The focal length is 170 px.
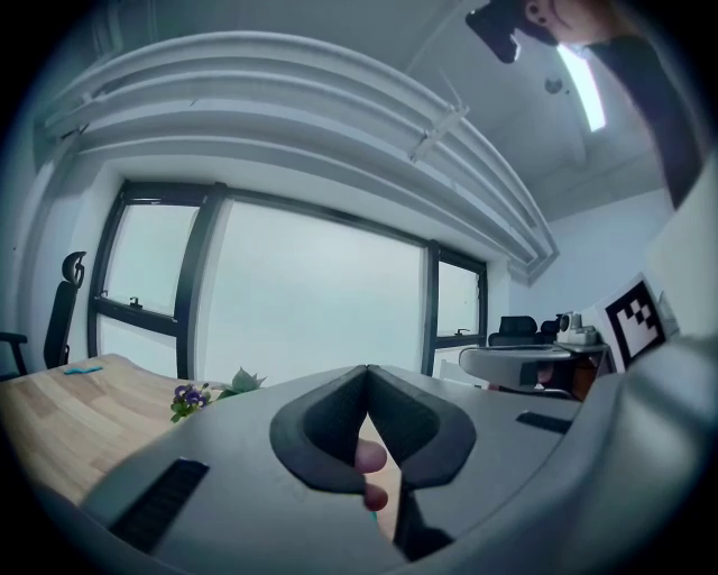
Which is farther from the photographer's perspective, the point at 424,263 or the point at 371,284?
the point at 424,263

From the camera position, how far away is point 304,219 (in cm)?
107.2

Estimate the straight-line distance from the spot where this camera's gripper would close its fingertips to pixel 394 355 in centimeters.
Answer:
125.8

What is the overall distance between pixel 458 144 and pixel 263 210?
123.2cm

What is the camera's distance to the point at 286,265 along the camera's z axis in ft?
3.303

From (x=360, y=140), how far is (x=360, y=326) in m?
1.152

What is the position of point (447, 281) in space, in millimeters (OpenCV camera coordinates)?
(801, -36, 1504)

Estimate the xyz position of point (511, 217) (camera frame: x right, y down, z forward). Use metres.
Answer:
(1.325, -0.606, 1.161)

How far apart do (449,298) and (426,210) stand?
2.811ft

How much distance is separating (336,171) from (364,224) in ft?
1.419

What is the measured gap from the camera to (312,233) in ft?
3.570

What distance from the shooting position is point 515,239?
4.903 ft

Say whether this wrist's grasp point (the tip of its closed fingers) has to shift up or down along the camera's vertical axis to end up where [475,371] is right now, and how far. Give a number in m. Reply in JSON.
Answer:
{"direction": "down", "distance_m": 0.025}

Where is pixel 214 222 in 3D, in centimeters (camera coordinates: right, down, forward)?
(-90.7, -38.3, 81.0)

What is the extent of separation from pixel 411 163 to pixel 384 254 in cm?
66.1

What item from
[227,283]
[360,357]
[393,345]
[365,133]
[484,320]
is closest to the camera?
[365,133]

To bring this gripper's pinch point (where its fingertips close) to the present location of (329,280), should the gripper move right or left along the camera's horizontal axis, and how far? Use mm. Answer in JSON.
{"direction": "left", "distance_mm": 228}

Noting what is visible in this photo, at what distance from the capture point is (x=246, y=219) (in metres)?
0.924

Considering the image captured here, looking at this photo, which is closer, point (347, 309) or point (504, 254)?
point (347, 309)

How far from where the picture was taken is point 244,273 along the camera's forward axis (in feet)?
2.966

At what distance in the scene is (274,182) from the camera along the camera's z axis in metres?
0.825

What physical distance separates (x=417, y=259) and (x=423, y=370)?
0.937 m

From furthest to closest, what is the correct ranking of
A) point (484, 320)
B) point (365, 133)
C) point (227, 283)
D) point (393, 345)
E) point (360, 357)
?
point (484, 320) → point (393, 345) → point (360, 357) → point (227, 283) → point (365, 133)

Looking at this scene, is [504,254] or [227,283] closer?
[227,283]

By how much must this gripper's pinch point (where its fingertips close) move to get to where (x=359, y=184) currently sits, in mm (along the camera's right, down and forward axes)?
(-25, -627, 772)

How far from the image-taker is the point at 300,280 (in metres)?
1.032

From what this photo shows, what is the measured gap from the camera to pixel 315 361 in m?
1.018
